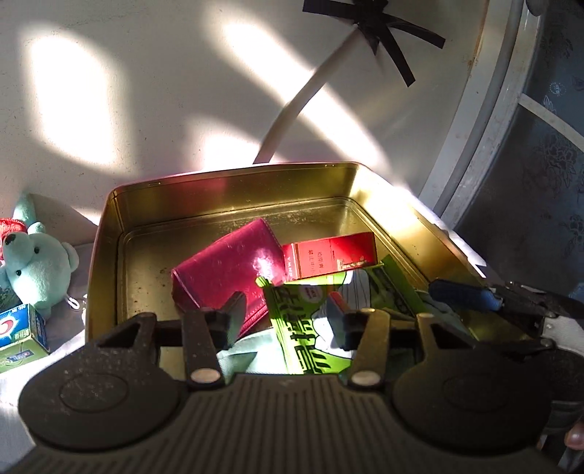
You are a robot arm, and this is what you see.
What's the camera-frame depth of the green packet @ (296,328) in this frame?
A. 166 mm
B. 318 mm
A

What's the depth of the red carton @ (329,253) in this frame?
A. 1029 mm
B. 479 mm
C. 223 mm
C

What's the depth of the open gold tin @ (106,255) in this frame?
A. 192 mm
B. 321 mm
A

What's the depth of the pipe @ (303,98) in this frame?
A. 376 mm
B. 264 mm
B

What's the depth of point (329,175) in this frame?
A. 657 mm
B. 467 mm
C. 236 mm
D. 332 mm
D

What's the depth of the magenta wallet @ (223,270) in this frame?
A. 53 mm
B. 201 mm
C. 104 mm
B

